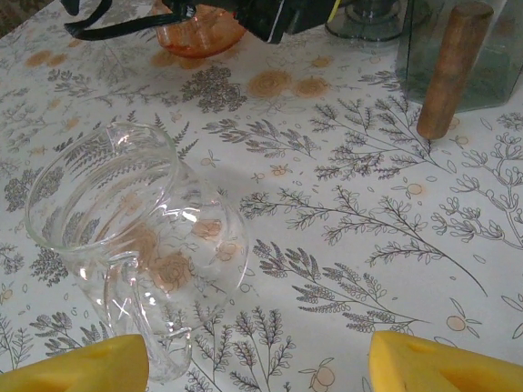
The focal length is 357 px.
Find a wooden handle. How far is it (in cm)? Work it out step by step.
Pixel: (451, 65)
Edges: (435, 64), (467, 75)
Apparent size = sqrt((467 - 435)**2 + (75 - 64)**2) = 34 px
Actual size ~ 1.8 cm
Distance from the camera = focal length * actual size / apparent size = 357 * 1.8 / 34 = 18.9 cm
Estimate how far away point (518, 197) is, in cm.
21.5
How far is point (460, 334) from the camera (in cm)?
18.0
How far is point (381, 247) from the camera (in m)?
0.217
